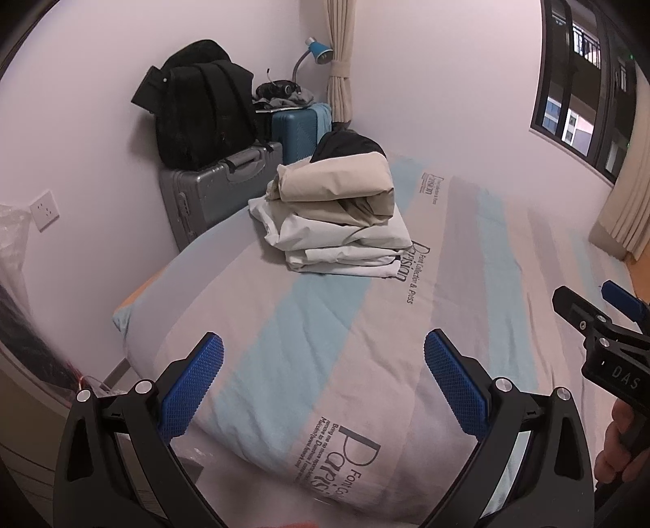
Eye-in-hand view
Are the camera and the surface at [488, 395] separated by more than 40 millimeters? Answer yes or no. Yes
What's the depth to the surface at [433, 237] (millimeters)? 682
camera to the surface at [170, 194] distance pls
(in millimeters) 672
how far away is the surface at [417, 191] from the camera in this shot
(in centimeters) 90.1
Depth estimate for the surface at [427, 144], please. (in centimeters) 105.3
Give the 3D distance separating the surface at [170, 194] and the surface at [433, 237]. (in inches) 32.2
